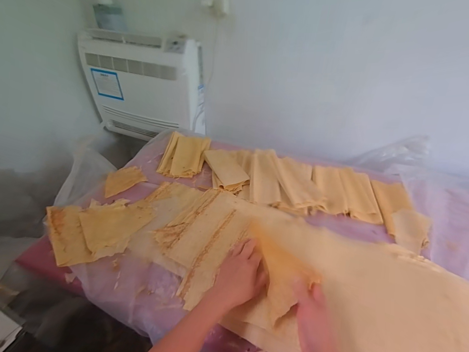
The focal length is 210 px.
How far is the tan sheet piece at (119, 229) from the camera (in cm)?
65.1
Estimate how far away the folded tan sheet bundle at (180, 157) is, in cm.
92.4
